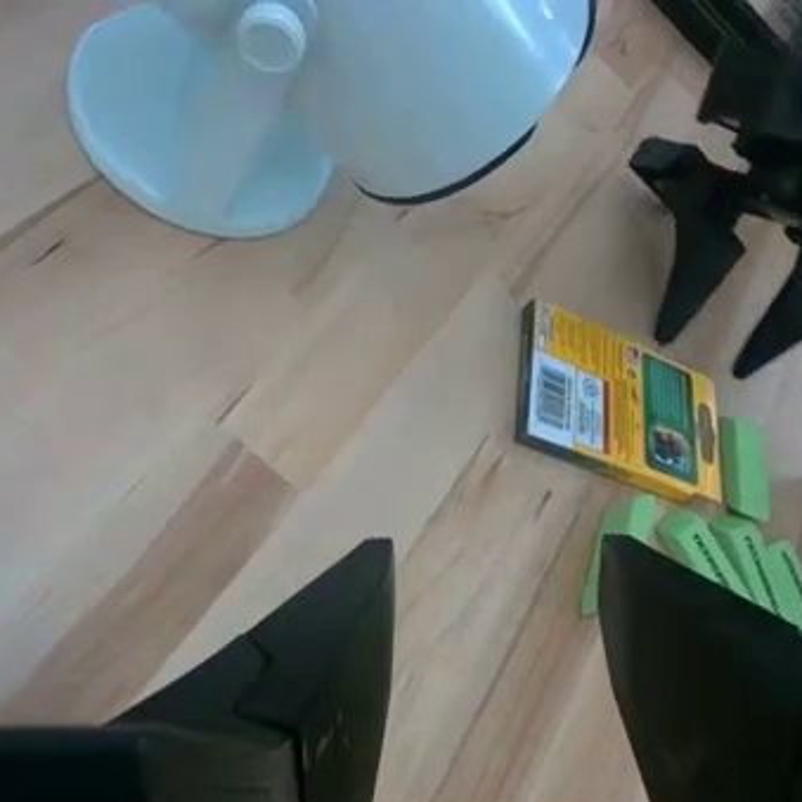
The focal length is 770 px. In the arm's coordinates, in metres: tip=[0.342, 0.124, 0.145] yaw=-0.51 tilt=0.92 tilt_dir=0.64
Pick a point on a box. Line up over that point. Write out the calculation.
Box: at (616, 405)
Going straight down, the gripper lands at: (225, 702)
Offset right in the picture: about 0.162 m
Offset up in the picture: about 0.140 m
Picture right, in the arm's axes = (cos(yaw), sin(yaw)) = (cos(-0.51), sin(-0.51)) = (0.873, -0.488)
Picture up, in the arm's axes = (-sin(yaw), cos(yaw)) = (0.488, 0.873)
Move = offset right * picture right + offset up * picture up = 0.162 * (0.873, -0.488) + 0.140 * (0.488, 0.873) = (0.210, 0.043) m
Goal = tip + move = (0.342, 0.124) + (0.210, 0.043) = (0.552, 0.167) m
Length of the move = sqrt(0.210^2 + 0.043^2) = 0.214 m
Lined up to begin with (within 0.02 m)? 0.214 >= 0.02, so no
